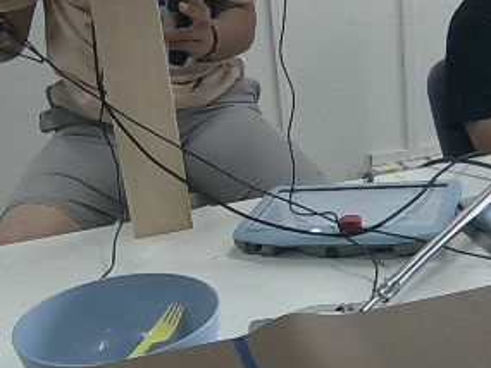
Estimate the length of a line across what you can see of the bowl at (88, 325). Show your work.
Actual size ≈ 19.6 cm
Edges: (12, 340), (218, 298)
Size in pixels = √((218 - 12)² + (340 - 298)²) = 210 px
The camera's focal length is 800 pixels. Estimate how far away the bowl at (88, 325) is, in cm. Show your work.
Distance from the camera = focal length · actual size / size in pixels = 800 · 19.6 / 210 = 74.7 cm
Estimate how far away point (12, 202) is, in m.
1.416
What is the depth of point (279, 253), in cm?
108.9
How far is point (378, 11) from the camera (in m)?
2.497
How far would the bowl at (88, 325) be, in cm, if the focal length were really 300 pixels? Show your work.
Distance from the camera = focal length · actual size / size in pixels = 300 · 19.6 / 210 = 28.0 cm
